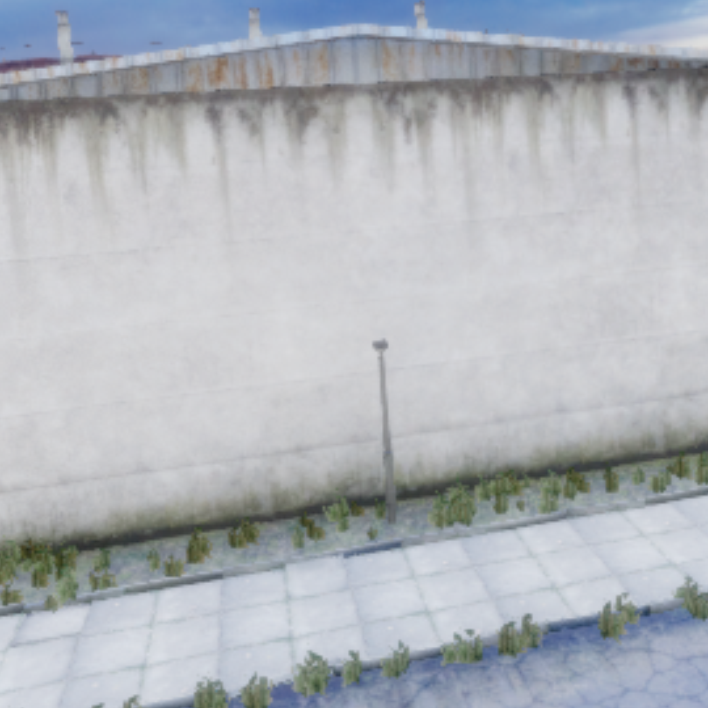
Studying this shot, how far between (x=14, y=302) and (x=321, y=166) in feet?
18.8

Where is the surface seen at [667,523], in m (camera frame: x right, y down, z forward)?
(5.53, 2.85, 15.01)

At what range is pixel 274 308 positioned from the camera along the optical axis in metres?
15.7

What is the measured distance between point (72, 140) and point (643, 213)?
1081 cm

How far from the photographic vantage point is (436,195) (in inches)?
612

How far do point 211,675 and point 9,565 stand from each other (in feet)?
17.8

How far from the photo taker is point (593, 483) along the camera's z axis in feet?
55.1

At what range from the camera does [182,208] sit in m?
15.0

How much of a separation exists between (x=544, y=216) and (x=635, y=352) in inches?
137

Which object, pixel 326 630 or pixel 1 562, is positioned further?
pixel 1 562

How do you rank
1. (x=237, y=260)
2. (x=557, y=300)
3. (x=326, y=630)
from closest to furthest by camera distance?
(x=326, y=630) < (x=237, y=260) < (x=557, y=300)

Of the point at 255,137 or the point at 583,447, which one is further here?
the point at 583,447

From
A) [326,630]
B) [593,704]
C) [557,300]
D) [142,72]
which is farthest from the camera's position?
[557,300]

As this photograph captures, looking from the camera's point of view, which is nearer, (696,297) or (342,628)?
(342,628)

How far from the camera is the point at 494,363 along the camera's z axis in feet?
54.3

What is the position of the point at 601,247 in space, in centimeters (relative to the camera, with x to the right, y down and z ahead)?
(496, -216, 1624)

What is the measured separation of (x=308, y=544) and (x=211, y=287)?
4.83 metres

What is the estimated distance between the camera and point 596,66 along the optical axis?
15.3 metres

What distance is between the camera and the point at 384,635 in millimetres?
12869

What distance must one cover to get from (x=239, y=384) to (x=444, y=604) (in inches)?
211

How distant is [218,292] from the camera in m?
15.5

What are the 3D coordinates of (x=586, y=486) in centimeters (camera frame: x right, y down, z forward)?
(448, 241, 1637)

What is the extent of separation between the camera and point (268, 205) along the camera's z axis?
15.2 m
